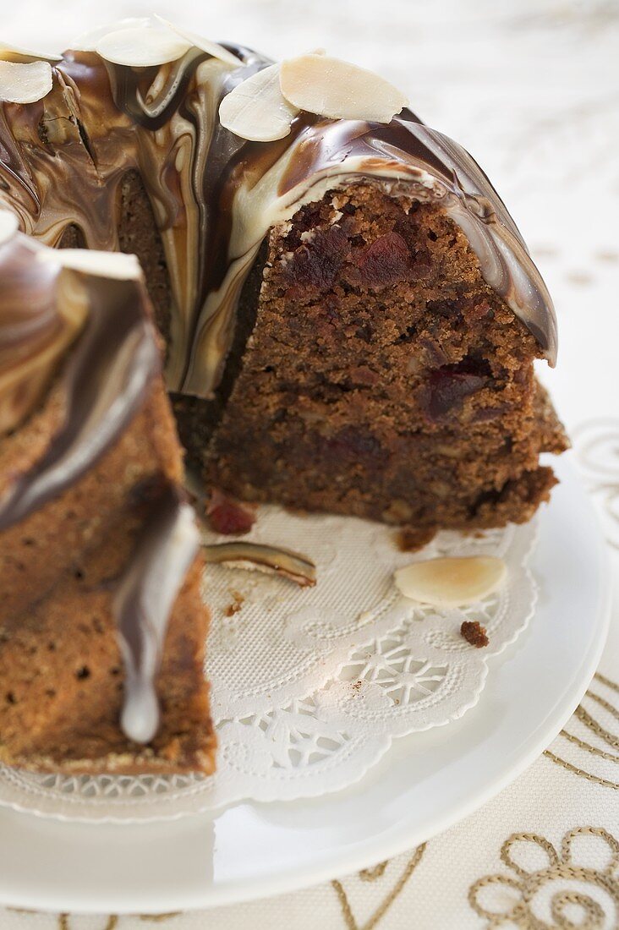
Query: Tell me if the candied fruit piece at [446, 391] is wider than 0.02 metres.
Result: No.
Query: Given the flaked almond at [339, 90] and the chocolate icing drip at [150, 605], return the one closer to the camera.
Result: The chocolate icing drip.
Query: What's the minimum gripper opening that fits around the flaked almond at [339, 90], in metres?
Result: 0.010 metres.
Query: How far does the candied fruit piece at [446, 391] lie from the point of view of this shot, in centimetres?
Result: 25.5 centimetres.
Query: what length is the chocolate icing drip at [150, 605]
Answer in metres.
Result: 0.034 metres.
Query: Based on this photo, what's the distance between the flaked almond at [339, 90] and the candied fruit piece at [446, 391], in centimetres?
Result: 5.5 centimetres.
